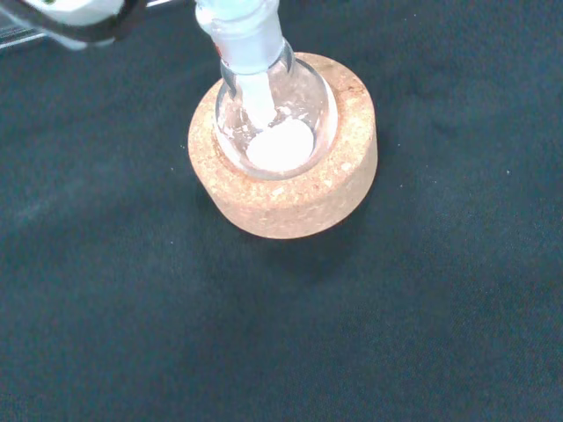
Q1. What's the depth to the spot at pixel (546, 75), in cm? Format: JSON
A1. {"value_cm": 24.4}

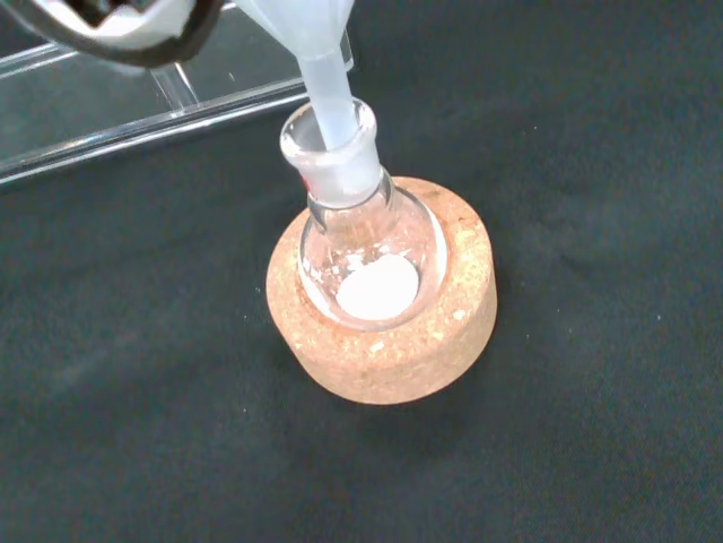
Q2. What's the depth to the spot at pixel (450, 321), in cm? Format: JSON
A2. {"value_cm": 21.9}

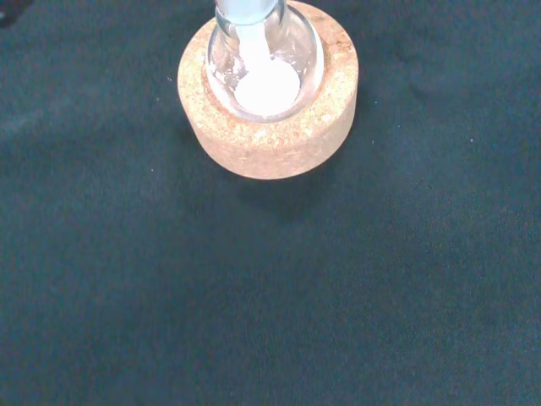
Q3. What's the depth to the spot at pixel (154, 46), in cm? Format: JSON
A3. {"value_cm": 27.4}

